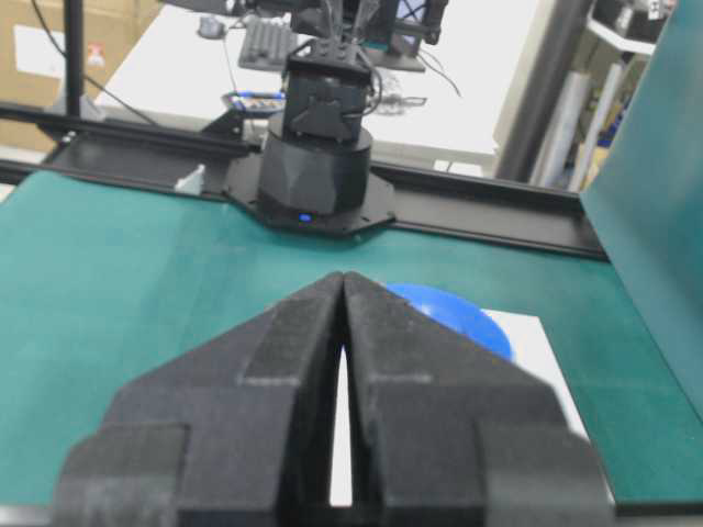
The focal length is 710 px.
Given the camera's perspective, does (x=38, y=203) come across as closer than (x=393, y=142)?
Yes

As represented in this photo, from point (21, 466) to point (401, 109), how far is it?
87.5 cm

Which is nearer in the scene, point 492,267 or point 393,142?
point 492,267

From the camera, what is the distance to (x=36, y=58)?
2063mm

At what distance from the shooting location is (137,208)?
0.668m

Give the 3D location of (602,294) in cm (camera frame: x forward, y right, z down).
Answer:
(67.1, 24.0, 2.0)

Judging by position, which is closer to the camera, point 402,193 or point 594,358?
point 594,358

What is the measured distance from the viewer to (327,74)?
22.46 inches

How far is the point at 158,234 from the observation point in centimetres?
63.2

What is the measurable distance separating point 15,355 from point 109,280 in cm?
10.5

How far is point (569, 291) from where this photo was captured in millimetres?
674

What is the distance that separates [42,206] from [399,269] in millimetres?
332

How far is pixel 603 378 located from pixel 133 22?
6.014 ft

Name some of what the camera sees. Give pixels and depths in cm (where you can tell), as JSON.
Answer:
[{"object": "large gear", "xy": [456, 313]}, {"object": "arm bases", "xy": [320, 165], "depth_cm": 62.2}]

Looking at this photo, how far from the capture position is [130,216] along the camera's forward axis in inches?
25.66

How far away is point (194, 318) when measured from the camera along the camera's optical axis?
530 millimetres

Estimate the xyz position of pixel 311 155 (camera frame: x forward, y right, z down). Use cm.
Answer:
(61.6, -3.1, -10.2)

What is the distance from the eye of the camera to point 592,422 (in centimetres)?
52.3
